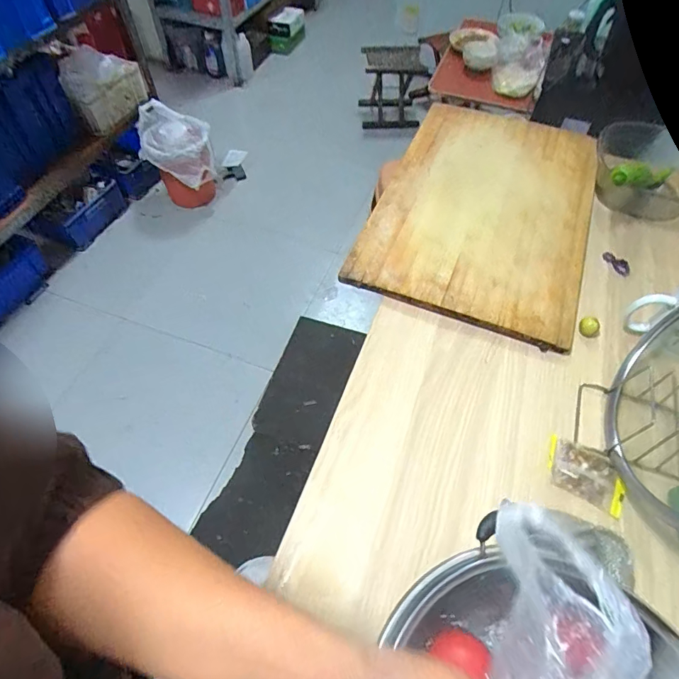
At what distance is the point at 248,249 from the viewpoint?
1.698m

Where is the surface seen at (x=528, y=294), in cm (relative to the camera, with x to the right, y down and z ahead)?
(29.8, -7.1, 67.7)

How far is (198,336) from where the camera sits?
62.77 inches

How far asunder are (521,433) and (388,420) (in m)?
0.175

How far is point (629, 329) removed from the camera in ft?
2.129

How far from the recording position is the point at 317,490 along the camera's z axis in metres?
0.527

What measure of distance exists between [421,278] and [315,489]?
36.2 centimetres

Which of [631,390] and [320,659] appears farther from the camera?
[631,390]

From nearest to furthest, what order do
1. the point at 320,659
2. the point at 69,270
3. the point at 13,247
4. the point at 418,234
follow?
the point at 320,659 → the point at 418,234 → the point at 13,247 → the point at 69,270

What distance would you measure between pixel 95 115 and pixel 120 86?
0.548 feet

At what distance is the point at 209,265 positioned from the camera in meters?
1.698

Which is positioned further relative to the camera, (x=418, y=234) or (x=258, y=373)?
(x=258, y=373)

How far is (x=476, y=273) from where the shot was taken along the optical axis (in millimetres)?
694

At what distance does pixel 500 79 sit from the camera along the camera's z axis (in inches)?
66.23

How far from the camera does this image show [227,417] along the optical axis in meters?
1.363

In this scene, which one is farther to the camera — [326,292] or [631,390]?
[326,292]

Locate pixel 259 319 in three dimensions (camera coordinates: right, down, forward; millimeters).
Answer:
(-302, -76, 1607)

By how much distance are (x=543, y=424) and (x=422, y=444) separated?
0.166 meters

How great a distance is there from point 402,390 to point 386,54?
7.380 feet

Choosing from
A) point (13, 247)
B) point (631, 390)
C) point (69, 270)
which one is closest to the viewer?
point (631, 390)

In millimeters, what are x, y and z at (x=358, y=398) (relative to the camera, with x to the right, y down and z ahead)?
(27, 82, 597)

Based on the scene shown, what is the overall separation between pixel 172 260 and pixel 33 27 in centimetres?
90.1

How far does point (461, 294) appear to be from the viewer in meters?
0.672
